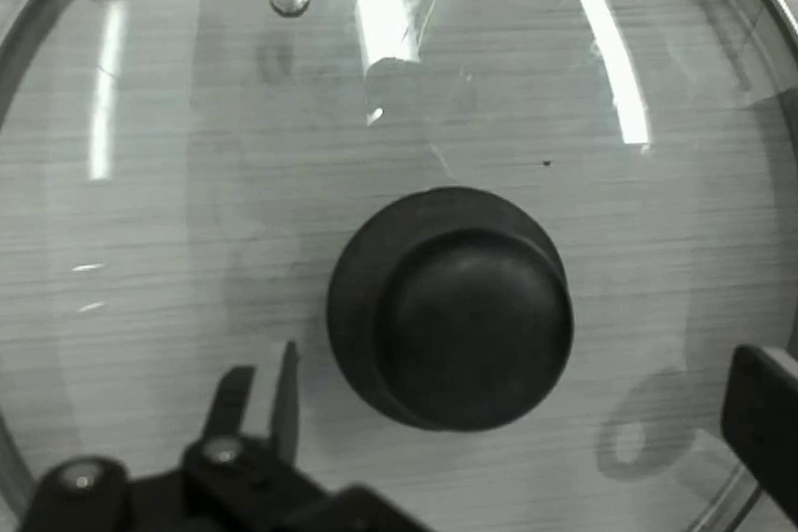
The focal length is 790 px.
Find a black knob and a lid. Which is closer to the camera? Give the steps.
Black knob: at (448, 297), depth ≈ 16.4 cm
Lid: at (286, 61), depth ≈ 20.9 cm
Comparison: 16.4 < 20.9
Closer to the camera: black knob
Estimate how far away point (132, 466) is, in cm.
22.4
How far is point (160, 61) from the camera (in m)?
0.21
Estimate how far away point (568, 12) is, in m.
0.22
